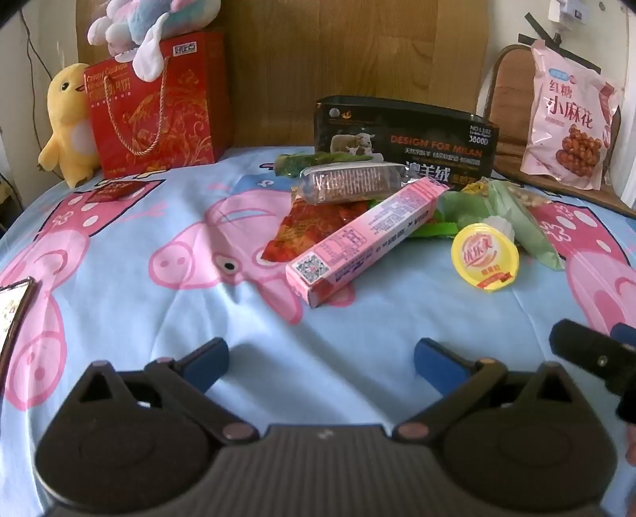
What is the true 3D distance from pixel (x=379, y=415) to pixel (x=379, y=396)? 1.0 cm
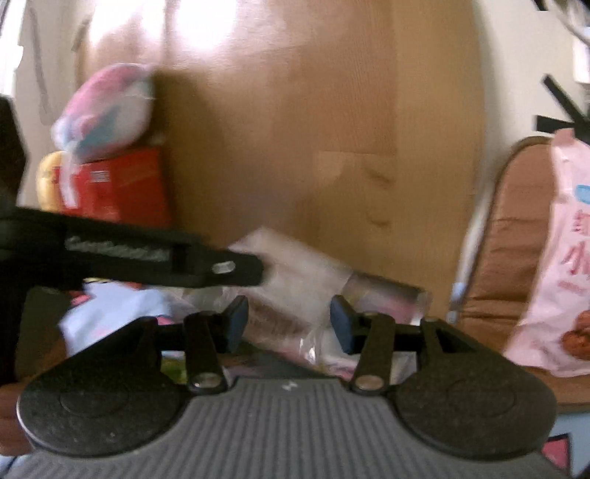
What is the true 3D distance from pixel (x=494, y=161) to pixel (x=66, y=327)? 54.1 cm
